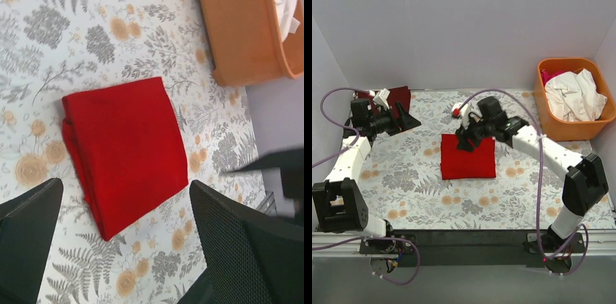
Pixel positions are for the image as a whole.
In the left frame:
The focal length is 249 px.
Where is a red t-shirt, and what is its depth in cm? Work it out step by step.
Location: (125, 152)
Edges: (105, 88), (149, 211)
Size in pixels = √((149 − 105)² + (211 − 88)²) = 131 px
Real size ≈ 21.1 cm
Depth = focal length × real size / size in pixels = 249 × 21.1 / 131 = 40.1 cm
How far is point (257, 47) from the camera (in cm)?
53.9
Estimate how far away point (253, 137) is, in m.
0.799
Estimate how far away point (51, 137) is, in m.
0.331
